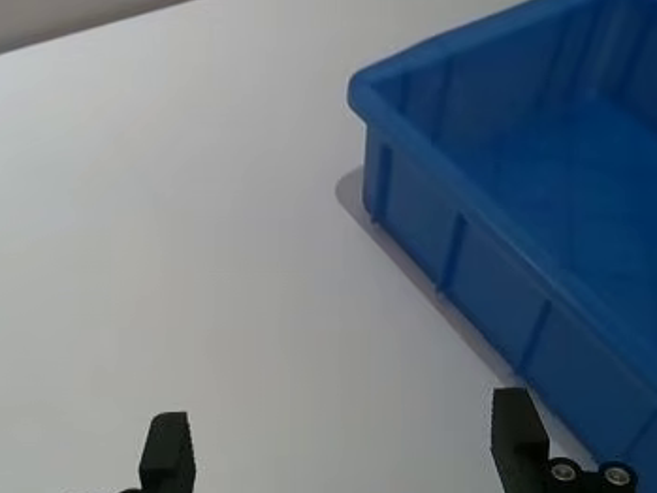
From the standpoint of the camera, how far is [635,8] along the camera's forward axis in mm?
351

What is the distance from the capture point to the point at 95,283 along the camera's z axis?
0.305m

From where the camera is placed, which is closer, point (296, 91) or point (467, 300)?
point (467, 300)

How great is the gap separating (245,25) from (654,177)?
0.787ft

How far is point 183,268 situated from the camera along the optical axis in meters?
0.314

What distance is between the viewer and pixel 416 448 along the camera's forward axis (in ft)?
0.901

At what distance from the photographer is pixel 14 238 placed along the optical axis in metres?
0.315

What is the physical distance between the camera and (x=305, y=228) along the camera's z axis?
33.4 centimetres

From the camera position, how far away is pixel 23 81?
383mm

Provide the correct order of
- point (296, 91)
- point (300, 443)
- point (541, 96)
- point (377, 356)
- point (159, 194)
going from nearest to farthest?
point (300, 443) < point (377, 356) < point (159, 194) < point (541, 96) < point (296, 91)

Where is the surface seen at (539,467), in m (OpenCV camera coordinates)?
(0.045, 0.047, 0.165)

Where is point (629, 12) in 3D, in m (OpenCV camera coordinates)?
(0.147, -0.114, 0.354)

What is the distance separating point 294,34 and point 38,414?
0.840 ft

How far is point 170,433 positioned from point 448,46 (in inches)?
8.01

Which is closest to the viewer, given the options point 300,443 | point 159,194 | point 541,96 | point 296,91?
point 300,443

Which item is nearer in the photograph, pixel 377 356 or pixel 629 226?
pixel 377 356

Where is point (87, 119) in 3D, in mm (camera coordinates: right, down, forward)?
(-122, -64, 368)

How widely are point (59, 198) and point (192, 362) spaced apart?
0.105m

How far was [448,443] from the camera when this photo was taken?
27.7 cm

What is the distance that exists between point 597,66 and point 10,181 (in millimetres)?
295

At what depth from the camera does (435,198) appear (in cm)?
27.9

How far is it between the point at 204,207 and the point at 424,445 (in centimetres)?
14.2

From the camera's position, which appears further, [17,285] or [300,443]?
[17,285]
